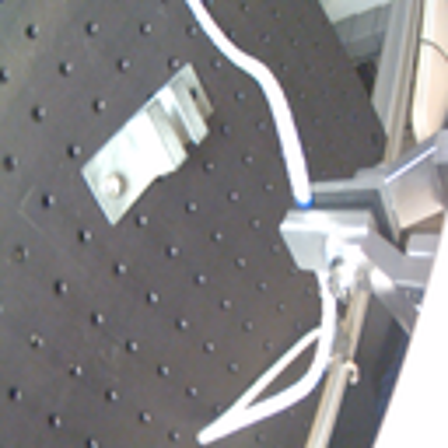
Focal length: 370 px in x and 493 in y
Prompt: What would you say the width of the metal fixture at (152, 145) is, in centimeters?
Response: 3.8 centimeters.

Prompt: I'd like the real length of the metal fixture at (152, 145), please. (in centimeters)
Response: 8.9 centimeters.

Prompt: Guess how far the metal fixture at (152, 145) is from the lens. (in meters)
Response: 0.196 meters.

